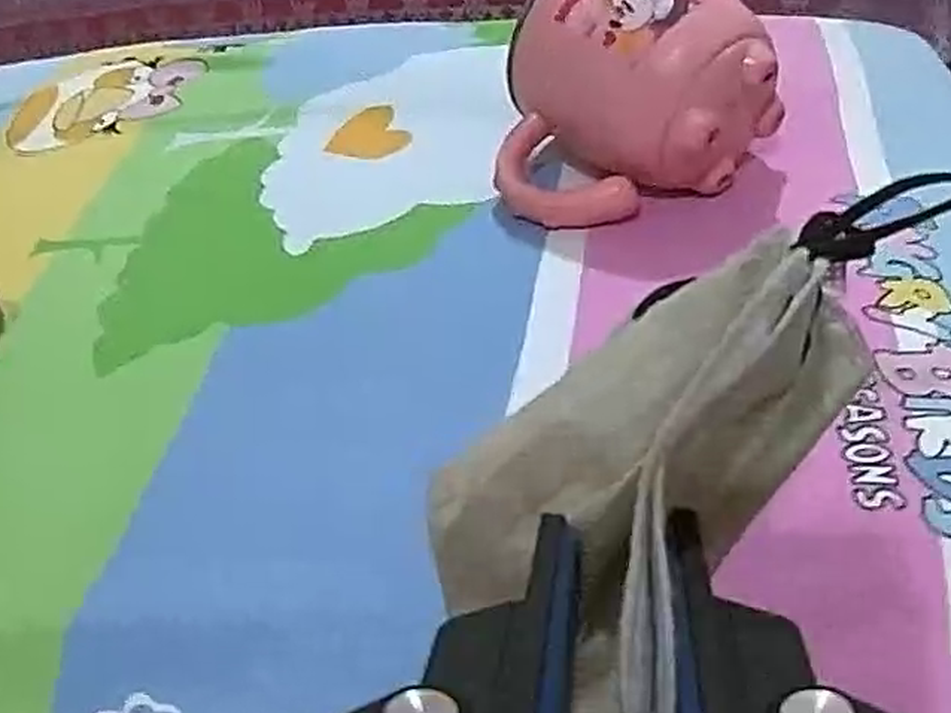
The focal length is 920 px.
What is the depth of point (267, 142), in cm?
35.0
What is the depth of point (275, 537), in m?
0.206
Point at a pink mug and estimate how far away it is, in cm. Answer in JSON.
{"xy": [637, 61], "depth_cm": 27.5}
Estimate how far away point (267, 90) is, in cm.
37.4
